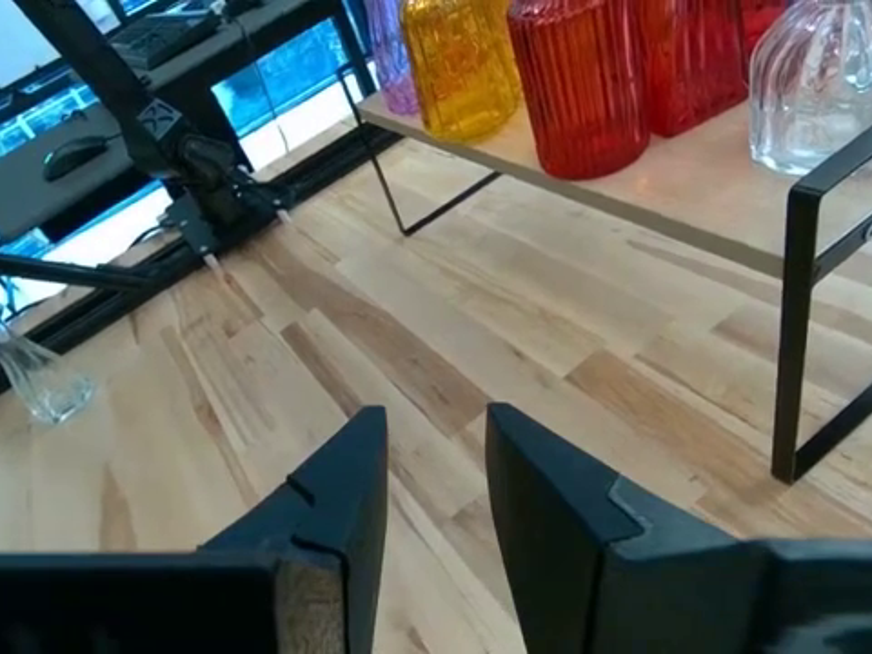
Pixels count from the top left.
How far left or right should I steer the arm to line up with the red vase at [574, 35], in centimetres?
8.0 cm right
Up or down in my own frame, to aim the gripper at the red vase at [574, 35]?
Up
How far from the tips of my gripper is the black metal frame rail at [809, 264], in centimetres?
19.1 cm
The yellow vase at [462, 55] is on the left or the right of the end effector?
Right
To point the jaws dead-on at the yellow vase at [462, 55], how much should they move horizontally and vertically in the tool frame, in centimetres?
4.0 cm right / 8.7 cm up
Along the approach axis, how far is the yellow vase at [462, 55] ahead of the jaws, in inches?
12.2 in
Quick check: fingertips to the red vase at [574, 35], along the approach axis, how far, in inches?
8.3 in
